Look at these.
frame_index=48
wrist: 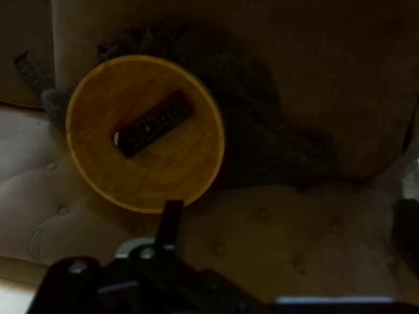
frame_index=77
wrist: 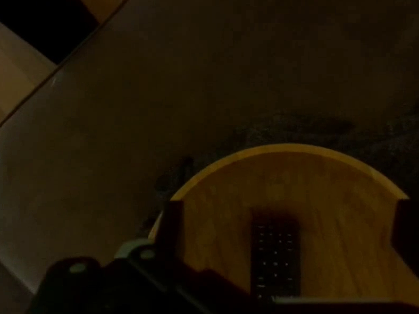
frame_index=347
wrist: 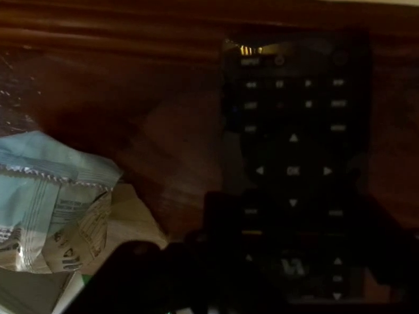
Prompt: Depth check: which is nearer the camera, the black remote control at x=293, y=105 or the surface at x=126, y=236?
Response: Closer: the black remote control at x=293, y=105

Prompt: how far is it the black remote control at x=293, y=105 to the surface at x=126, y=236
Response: That's roughly 22.6 centimeters.

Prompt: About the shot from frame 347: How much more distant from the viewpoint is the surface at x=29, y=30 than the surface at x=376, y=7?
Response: The gap is 4.0 centimeters.

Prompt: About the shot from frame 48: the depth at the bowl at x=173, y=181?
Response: Depth: 75.9 centimeters.

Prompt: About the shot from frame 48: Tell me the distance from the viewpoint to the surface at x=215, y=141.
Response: Somewhere near 70.6 centimeters.

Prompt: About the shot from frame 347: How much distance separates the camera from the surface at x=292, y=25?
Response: Around 16.1 centimeters.

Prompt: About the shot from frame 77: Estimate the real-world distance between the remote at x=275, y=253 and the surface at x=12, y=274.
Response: Around 42.2 centimeters.

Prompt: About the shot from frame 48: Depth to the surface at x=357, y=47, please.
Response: Depth: 74.5 centimeters.

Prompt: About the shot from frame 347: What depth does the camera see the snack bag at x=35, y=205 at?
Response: Looks like 20.5 centimeters.

